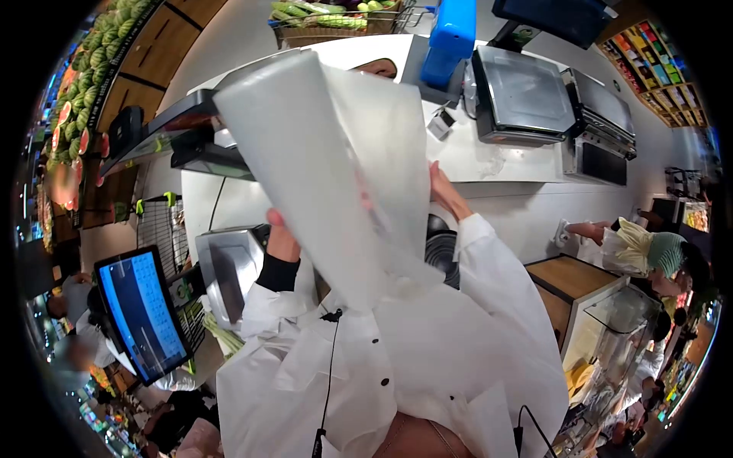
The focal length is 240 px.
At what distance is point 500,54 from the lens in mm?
499

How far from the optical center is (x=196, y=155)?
35.7 cm

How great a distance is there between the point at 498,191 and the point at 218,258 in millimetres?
1562

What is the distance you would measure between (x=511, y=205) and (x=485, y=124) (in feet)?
3.346

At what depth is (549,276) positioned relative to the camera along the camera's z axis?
41.73 inches

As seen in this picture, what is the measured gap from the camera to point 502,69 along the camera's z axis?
0.507 m

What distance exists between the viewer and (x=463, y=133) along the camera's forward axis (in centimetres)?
70.0

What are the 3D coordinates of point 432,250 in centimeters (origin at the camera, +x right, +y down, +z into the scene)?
(27.2, 6.6, 100.8)

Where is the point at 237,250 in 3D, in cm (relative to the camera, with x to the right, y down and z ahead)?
(-41.7, 4.7, 65.1)

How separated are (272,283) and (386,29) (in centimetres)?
111.6

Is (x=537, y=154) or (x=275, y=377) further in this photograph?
(x=537, y=154)

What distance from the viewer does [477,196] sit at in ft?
4.438

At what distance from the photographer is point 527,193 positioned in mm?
1392

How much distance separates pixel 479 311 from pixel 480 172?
52.7 cm

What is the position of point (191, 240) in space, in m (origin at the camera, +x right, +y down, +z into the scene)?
(-0.752, 0.019, 0.775)

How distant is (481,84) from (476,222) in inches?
18.08

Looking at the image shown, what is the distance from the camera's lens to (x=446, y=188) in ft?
1.688

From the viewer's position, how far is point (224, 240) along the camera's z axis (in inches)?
25.23

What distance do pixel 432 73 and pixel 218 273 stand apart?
3.089 feet
